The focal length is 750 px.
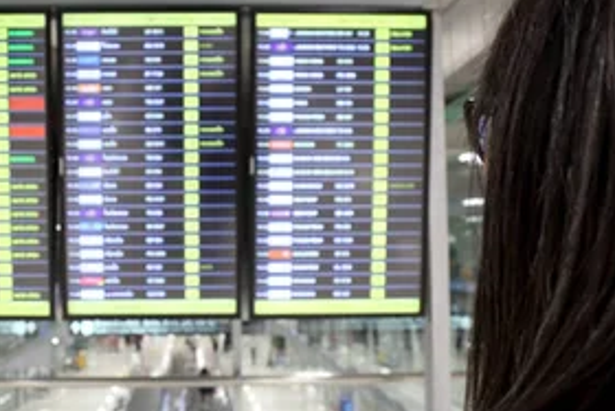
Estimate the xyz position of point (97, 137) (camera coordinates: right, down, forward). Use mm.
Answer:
(-780, -253, 2718)

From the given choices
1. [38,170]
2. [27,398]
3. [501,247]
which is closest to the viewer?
[501,247]

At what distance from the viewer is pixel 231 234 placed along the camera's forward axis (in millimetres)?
2807

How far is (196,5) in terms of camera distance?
2.77 meters

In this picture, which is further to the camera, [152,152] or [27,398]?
[27,398]

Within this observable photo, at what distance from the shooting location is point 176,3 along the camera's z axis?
9.19 ft

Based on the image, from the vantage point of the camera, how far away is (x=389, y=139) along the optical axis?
9.50 ft

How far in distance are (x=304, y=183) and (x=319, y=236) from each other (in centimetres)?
21

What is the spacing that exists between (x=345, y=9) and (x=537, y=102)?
2.25 m

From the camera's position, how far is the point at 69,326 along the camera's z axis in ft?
9.39

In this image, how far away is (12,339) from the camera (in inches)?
242

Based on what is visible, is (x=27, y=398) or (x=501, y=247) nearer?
(x=501, y=247)

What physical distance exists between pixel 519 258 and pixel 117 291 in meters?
2.28

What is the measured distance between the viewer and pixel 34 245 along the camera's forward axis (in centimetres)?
270

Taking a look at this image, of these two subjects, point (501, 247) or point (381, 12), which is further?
point (381, 12)

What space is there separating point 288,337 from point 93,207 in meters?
4.29

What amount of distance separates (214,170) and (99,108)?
0.48 metres

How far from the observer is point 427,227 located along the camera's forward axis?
9.63ft

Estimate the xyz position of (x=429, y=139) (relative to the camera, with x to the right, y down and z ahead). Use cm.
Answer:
(45, -25, 293)

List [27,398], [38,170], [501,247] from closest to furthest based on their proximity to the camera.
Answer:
[501,247]
[38,170]
[27,398]

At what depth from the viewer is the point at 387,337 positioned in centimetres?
624

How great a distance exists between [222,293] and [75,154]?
752mm

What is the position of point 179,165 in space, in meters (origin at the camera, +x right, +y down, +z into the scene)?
(-0.48, -0.15, 2.77)
